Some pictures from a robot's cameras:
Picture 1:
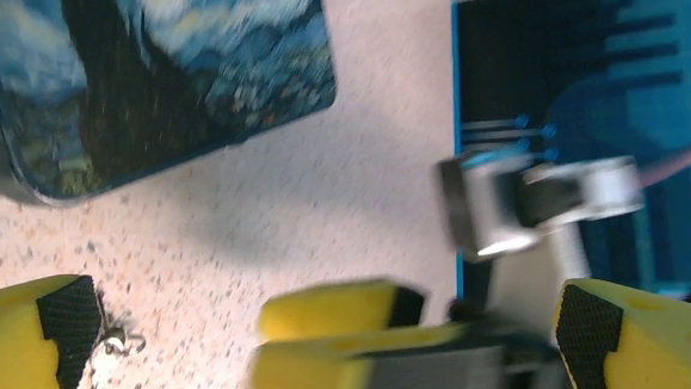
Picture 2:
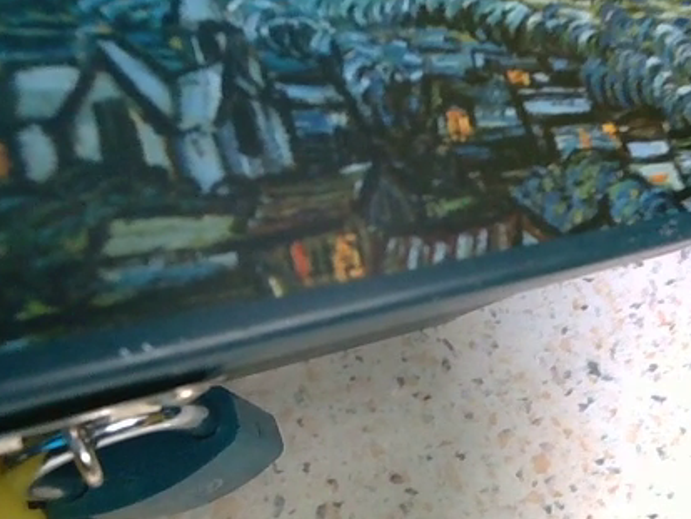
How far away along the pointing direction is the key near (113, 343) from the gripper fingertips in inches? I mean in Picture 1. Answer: 3.0in
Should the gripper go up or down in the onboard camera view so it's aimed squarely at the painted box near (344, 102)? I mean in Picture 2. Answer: up
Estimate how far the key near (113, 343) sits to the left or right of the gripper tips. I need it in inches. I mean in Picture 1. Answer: left by 3.8in
